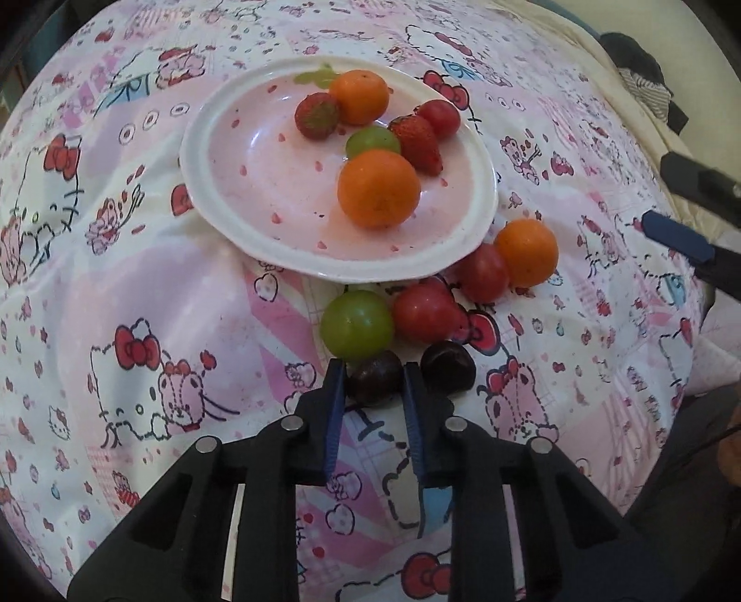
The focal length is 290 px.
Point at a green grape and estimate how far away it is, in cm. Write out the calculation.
Pixel: (356, 324)
Endpoints: (322, 341), (388, 308)
Span in pixels = √((388 − 322)² + (341 − 308)²) = 74 px
Actual span ≈ 3.2 cm
Depth = focal length × actual span ÷ span in pixels = 290 × 3.2 ÷ 74 = 12.5 cm
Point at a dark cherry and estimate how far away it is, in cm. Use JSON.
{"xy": [374, 380], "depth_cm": 11.1}
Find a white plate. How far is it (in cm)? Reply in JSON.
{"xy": [209, 153], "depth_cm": 12.7}
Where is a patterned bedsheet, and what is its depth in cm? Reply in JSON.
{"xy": [139, 278], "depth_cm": 9.9}
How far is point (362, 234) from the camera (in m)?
0.15
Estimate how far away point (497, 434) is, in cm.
12.3
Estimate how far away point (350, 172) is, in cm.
13.2
